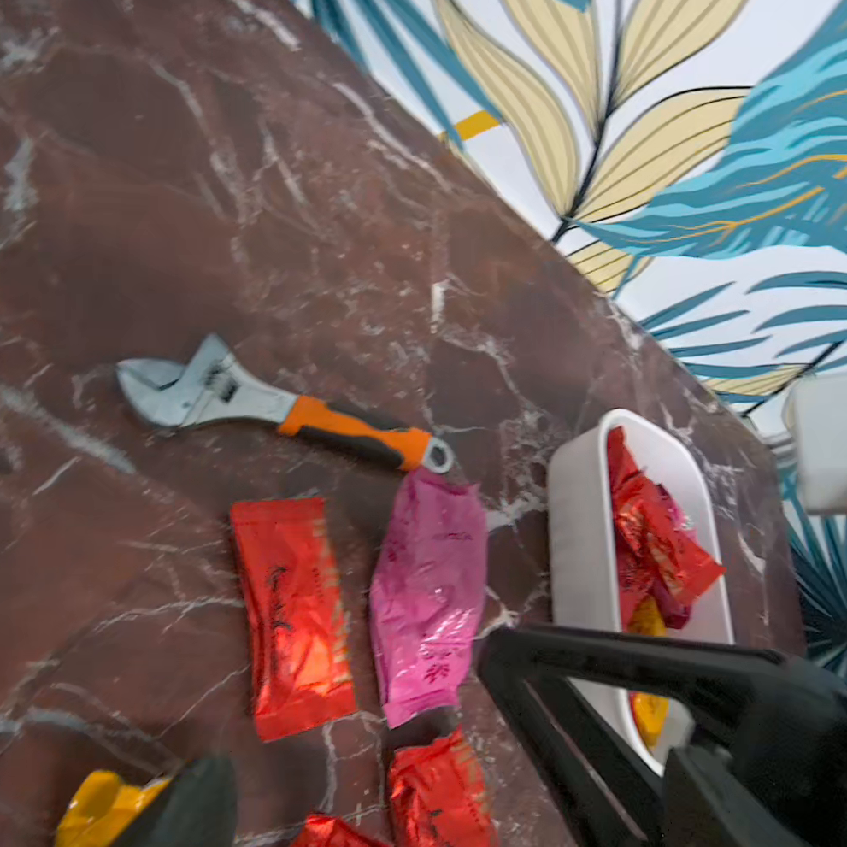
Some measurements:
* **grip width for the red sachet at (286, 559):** 4.9 cm
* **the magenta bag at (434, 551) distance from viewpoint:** 32.4 cm
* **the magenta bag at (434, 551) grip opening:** 6.3 cm
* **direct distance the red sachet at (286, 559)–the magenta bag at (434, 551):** 8.1 cm
